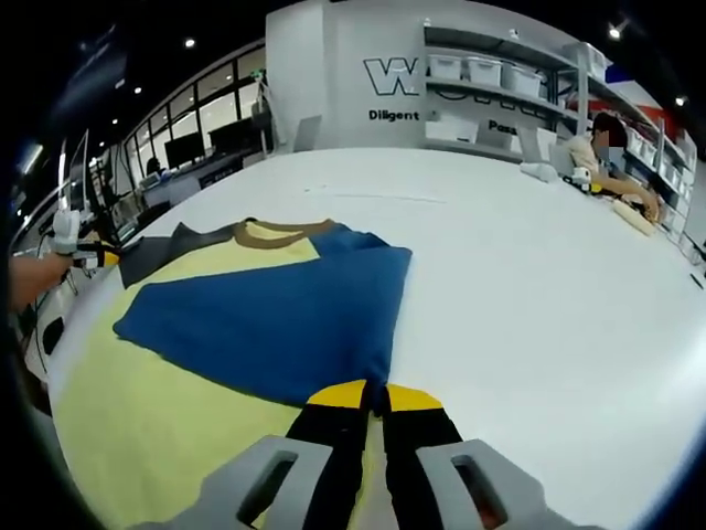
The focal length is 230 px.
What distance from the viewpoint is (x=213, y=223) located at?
33.4 cm

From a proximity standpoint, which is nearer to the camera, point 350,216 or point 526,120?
point 350,216

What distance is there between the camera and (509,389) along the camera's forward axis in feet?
0.359

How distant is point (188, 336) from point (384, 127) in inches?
101.58

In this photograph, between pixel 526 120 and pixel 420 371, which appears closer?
pixel 420 371

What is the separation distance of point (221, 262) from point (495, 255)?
297 mm

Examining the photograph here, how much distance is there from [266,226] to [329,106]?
7.645 ft

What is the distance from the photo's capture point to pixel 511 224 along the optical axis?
0.904ft

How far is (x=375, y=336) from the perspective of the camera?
0.135 meters

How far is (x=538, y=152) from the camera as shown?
1077 millimetres

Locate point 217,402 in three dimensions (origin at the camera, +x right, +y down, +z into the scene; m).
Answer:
(-0.090, 0.076, 0.106)

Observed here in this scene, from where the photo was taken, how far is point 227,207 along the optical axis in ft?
1.284

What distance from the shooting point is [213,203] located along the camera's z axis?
0.434m

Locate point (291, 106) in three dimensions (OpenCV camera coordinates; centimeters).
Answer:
(-75.5, -174.1, 182.7)

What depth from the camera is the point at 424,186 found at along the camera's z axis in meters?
0.398

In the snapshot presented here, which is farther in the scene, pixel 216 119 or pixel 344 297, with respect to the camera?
pixel 216 119

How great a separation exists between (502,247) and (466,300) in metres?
0.108

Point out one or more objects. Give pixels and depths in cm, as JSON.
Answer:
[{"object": "white bench", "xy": [517, 276], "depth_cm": 18.9}, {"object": "garment", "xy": [266, 320], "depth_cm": 15.6}]
